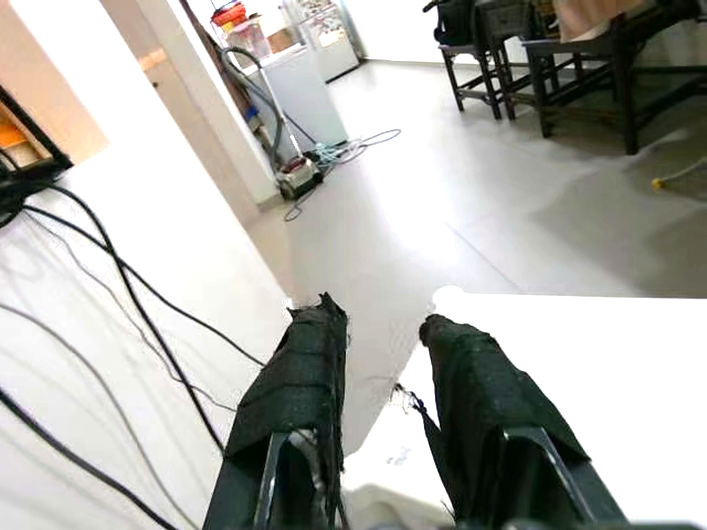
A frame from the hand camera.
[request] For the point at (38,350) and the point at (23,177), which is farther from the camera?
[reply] the point at (23,177)
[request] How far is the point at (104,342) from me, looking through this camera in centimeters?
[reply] around 53.8 centimeters
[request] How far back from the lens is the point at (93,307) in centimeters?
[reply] around 54.9 centimeters
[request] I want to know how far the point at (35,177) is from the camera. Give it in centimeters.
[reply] around 54.7 centimeters
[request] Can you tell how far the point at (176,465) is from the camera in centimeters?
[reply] around 56.1 centimeters
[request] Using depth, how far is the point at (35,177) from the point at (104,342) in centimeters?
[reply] around 21.8 centimeters
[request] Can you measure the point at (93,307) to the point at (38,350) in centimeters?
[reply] around 11.9 centimeters
